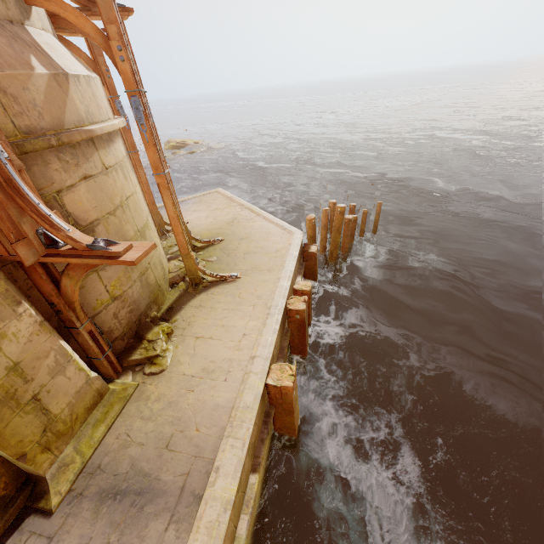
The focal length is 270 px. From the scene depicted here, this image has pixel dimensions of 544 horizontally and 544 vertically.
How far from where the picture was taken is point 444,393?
6.10 meters

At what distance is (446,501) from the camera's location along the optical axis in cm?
459

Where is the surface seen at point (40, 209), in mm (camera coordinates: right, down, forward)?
(-2254, -608, 2646)

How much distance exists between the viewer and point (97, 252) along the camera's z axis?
8.97 ft

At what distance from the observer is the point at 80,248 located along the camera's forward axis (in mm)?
2770

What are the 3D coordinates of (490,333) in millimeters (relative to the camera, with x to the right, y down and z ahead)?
(5849, 1653, 7297)

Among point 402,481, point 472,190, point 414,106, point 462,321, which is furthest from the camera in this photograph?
point 414,106

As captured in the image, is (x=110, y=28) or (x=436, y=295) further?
(x=436, y=295)

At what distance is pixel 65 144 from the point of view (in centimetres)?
342

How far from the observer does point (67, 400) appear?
3379mm

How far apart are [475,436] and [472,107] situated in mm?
54384

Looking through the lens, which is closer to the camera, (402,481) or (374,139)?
(402,481)

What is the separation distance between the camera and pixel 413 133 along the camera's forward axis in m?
30.1

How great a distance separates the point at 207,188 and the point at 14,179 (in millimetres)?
19240

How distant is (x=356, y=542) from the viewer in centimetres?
429

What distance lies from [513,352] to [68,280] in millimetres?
9335

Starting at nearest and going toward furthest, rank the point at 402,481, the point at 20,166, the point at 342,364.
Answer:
the point at 20,166 < the point at 402,481 < the point at 342,364

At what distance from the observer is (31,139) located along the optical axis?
3.07 metres

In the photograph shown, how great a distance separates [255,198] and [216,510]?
1670 cm

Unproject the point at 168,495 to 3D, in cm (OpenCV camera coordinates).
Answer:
(-114, 247, 302)

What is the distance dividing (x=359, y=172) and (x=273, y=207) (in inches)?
330

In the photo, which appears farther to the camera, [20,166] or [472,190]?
[472,190]

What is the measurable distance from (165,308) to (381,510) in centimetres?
530
